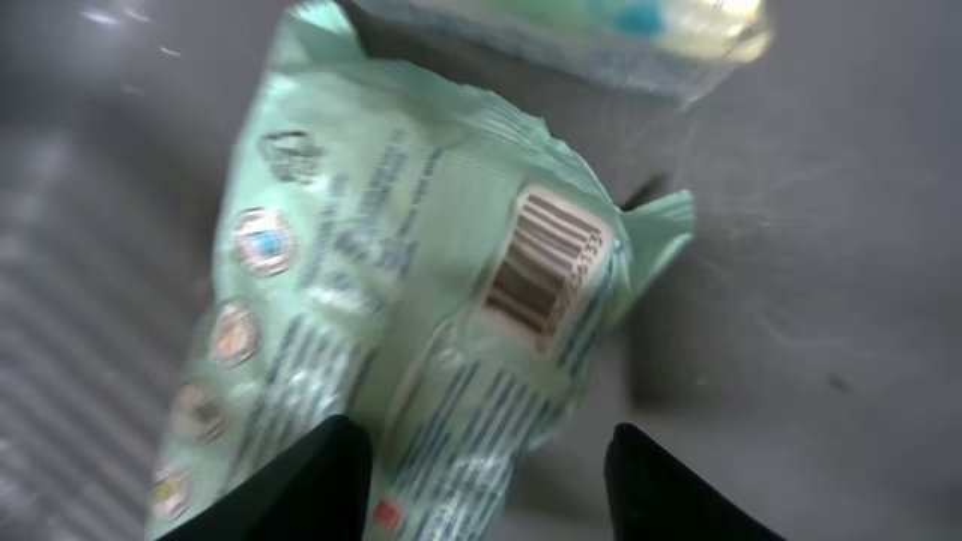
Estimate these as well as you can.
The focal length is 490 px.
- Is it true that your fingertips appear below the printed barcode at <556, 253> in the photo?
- Yes.
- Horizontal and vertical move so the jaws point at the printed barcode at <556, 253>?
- Shift 1.3 cm right and 3.9 cm up.
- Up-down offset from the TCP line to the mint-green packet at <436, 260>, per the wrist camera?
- Go 3.7 cm up.
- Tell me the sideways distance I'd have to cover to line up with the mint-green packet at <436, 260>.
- It's 0.7 cm left.
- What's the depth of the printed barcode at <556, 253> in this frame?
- Around 8.2 cm.
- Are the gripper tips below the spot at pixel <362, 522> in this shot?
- No.
